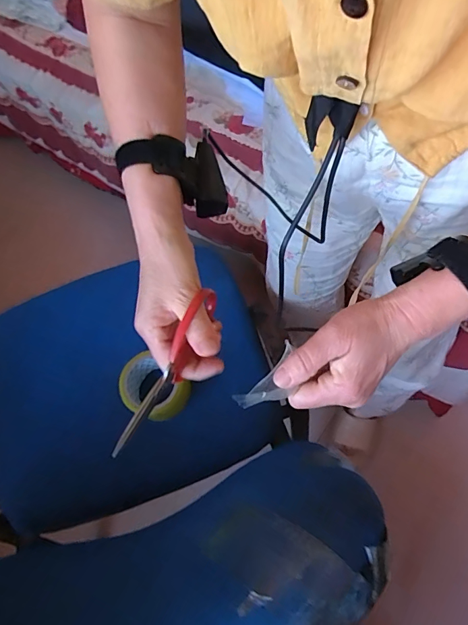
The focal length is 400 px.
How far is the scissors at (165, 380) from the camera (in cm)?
31.9
